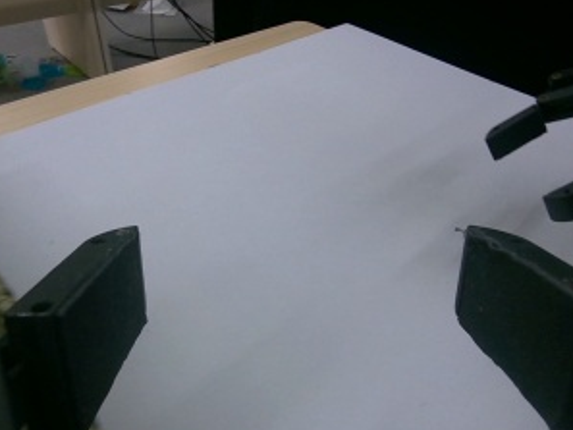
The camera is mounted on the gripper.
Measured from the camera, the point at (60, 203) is 32 cm away.
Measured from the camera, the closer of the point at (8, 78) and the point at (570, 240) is the point at (570, 240).
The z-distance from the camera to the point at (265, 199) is 35 cm.
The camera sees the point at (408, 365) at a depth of 26 cm.
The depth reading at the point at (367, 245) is 33 cm.
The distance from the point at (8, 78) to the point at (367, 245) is 193 cm.
